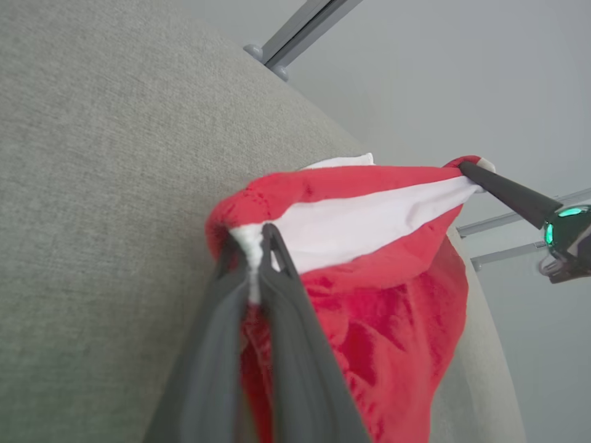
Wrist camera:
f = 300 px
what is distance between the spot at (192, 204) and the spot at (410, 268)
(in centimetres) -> Between the spot at (192, 204) and the spot at (410, 268), the distance is 13.9cm.
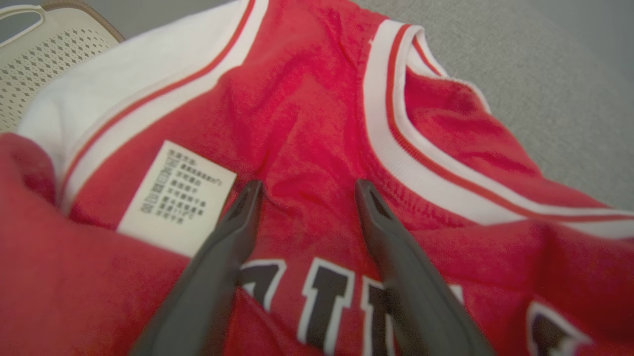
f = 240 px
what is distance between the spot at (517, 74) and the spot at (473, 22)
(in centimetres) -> Between the spot at (517, 74) and the spot at (473, 22), the distance is 5.0cm.
